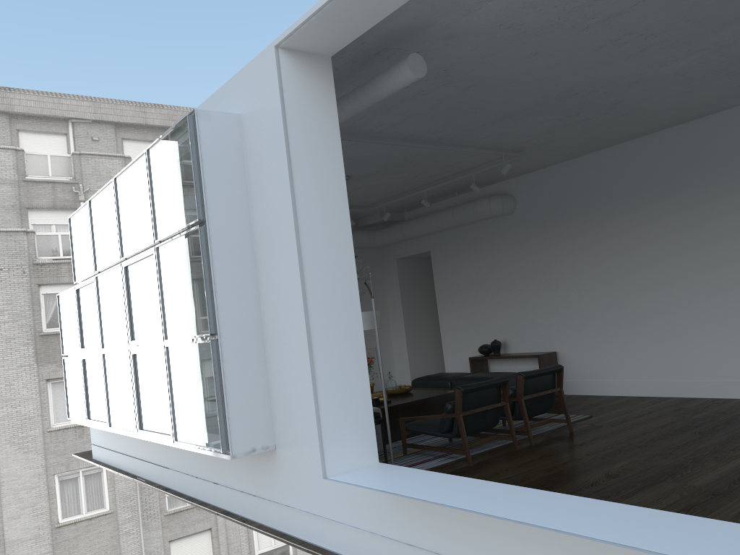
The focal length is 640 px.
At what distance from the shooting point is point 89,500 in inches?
548

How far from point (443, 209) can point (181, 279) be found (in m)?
13.0

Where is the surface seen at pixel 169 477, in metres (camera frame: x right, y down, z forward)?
(-1.92, 1.91, 6.14)

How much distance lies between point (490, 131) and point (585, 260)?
9.12 ft

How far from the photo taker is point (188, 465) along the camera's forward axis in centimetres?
573

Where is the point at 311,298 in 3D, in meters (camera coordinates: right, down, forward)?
(-0.30, 0.11, 3.36)

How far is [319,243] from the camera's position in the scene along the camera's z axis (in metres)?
3.43

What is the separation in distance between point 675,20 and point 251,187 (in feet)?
10.6

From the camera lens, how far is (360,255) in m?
11.9

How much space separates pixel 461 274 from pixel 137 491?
9273mm

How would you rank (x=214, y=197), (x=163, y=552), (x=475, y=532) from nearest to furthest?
1. (x=475, y=532)
2. (x=214, y=197)
3. (x=163, y=552)

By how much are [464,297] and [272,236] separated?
21.8 ft

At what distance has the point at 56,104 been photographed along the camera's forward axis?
1454 centimetres

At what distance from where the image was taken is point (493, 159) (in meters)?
8.21

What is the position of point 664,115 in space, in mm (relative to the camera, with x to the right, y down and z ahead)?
(3265, -1791, 7106)

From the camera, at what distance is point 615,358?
27.6 ft

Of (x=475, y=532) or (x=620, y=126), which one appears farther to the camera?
(x=620, y=126)

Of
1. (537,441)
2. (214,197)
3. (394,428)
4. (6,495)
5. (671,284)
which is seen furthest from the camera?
(6,495)

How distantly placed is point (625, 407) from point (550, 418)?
137 centimetres

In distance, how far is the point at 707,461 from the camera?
4862 millimetres

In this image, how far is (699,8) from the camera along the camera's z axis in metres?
4.42

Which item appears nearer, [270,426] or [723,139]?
[270,426]

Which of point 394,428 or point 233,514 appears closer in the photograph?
point 233,514
